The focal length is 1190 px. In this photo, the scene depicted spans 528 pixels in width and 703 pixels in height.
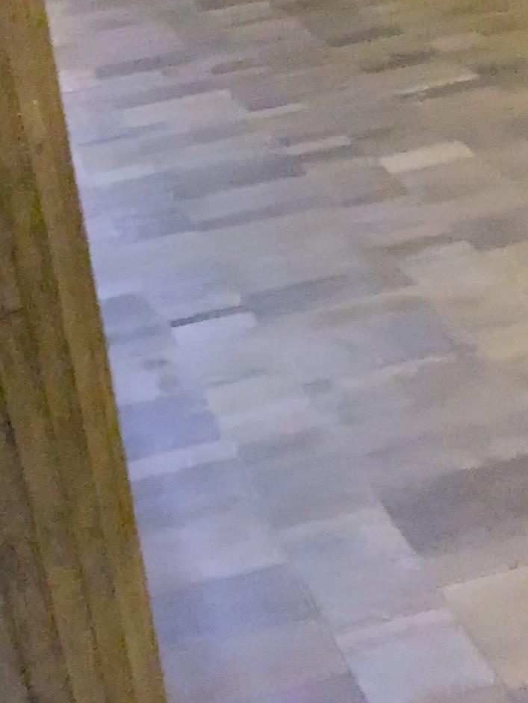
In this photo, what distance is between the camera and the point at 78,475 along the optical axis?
68.5 inches

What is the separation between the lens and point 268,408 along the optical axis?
3.72m

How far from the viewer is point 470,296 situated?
13.9 ft

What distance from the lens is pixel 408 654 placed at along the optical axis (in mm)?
2797

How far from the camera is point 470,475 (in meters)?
3.35

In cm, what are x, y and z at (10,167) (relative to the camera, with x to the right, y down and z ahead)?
(-31, -23, 145)

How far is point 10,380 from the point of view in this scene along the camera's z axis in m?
1.54

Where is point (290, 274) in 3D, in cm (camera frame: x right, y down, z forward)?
(10, -29, 448)

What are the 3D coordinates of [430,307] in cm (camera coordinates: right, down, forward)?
(57, -15, 418)

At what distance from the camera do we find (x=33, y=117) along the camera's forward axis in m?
1.46

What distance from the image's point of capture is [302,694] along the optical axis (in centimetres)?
271

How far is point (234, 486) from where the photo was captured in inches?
134
